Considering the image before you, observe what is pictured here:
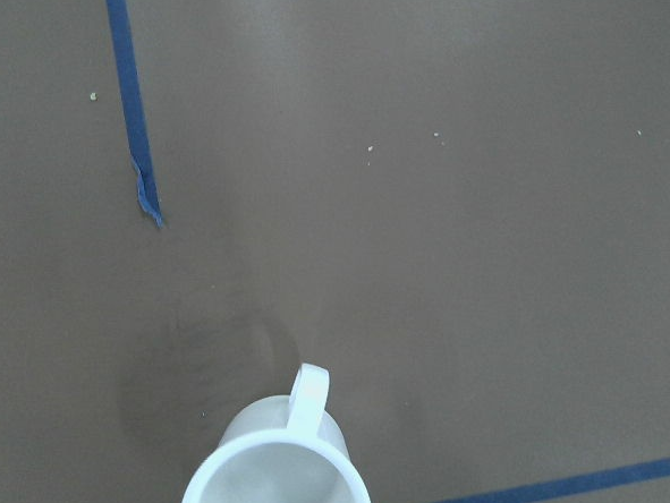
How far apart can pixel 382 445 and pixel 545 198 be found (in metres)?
0.16

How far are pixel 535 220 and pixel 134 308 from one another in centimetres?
21.8

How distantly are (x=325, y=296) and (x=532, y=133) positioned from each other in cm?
14.2

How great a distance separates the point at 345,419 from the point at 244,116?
0.555 ft

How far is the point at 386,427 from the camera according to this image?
282 millimetres

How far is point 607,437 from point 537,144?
0.17 meters

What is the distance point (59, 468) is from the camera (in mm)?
273

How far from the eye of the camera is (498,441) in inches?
11.23

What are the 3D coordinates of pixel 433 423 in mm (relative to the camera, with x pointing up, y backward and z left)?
(-92, -283, -53)

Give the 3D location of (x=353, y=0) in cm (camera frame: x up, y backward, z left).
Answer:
(13.3, -27.7, -1.0)

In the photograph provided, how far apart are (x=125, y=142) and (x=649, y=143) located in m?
0.28

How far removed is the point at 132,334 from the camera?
0.27 meters

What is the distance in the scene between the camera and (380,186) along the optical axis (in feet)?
0.92

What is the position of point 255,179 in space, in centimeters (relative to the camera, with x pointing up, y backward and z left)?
(3.8, -27.6, 4.2)

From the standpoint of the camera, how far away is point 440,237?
282 millimetres

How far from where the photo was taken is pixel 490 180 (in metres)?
0.28

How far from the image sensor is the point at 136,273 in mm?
273

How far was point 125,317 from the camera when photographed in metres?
0.27
